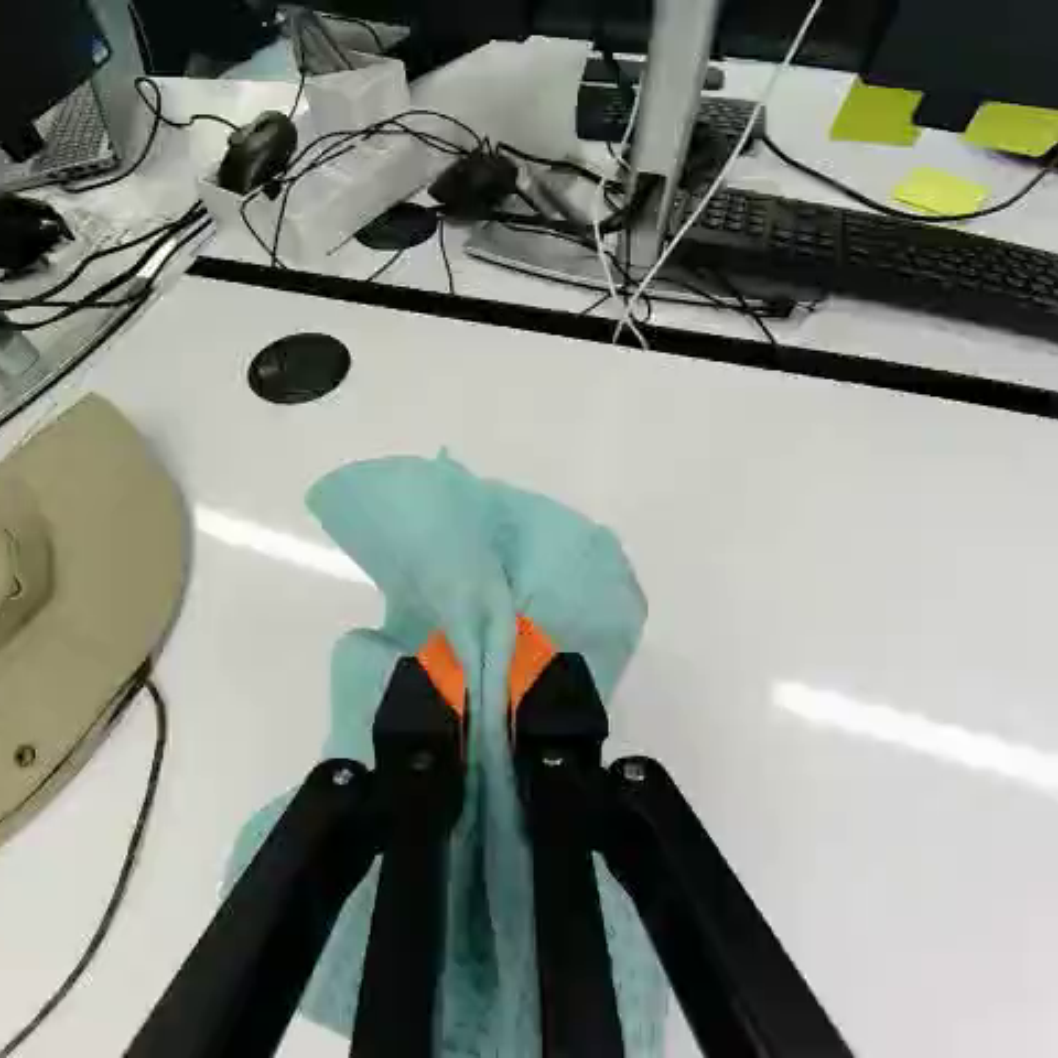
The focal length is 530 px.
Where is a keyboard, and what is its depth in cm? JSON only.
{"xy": [843, 252], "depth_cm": 45.3}
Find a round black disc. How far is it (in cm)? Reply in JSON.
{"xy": [298, 369], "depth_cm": 45.8}
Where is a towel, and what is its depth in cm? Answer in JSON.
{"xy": [466, 552], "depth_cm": 16.3}
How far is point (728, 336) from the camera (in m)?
0.452
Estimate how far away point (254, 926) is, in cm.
9.1
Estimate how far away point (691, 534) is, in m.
0.359
